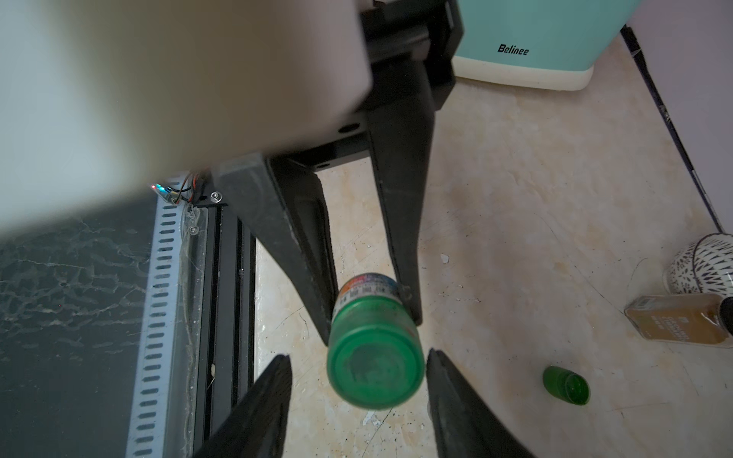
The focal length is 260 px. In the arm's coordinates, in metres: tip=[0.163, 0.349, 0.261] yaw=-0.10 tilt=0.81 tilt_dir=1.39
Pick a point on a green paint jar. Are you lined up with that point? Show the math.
Green paint jar: at (375, 363)
Where the gripper would land if lowered straight down: (358, 367)
Offset right in the image ≈ 0.006 m
Offset up in the image ≈ 0.003 m
Image right, in the arm's axes = (cos(yaw), sin(yaw)) = (cos(-0.10), sin(-0.10)) = (0.995, -0.100)
Image up, in the arm's axes = (-sin(yaw), cos(yaw)) = (0.100, 0.995)
Move = offset right * image right + offset up * image up = 0.006 * (0.995, -0.100) + 0.003 * (0.100, 0.995) = (0.006, 0.002) m
New position = tip + move = (0.163, 0.349) + (0.006, 0.002) = (0.169, 0.351) m
Distance to move = sqrt(0.006^2 + 0.002^2) = 0.006 m
Lined up (within 0.02 m)? 0.006 < 0.02, so yes
